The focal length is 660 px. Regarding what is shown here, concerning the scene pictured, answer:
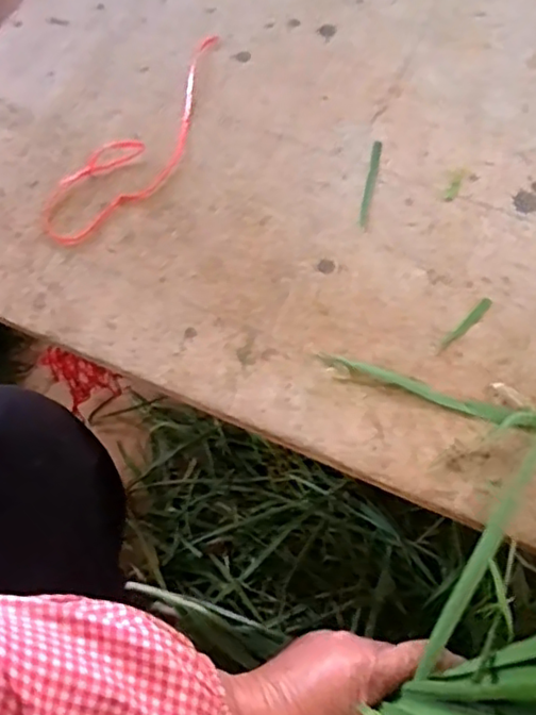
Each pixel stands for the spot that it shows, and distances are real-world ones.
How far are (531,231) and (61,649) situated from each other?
1.232 ft

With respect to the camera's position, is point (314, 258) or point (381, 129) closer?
point (314, 258)

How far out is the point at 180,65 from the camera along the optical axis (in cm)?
51.0

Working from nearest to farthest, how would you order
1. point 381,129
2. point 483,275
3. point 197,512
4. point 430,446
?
point 430,446 → point 483,275 → point 381,129 → point 197,512

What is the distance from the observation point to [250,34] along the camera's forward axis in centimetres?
52.8

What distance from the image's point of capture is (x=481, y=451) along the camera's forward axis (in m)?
0.380

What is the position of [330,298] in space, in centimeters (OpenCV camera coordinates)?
(3.9, -3.6, 42.5)

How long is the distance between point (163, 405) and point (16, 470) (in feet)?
1.362

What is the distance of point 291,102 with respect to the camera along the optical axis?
50.1cm

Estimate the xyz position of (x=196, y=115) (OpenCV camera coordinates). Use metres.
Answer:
(-0.053, -0.174, 0.494)

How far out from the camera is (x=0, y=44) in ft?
1.691

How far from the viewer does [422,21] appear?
1.762 ft

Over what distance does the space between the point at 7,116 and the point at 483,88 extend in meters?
0.346

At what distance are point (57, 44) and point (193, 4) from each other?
0.360 feet

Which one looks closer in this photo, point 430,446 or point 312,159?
point 430,446

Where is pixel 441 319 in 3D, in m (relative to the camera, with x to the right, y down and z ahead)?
(0.106, -0.022, 0.419)

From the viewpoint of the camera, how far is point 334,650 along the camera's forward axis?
1.157 ft

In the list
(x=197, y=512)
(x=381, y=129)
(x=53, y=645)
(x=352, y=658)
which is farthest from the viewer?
(x=197, y=512)

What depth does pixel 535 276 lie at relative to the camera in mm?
433

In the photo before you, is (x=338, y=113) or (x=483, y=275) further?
(x=338, y=113)

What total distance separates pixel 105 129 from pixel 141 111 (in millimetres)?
30

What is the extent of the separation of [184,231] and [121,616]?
9.76 inches

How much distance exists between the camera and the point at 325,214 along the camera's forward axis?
0.454m
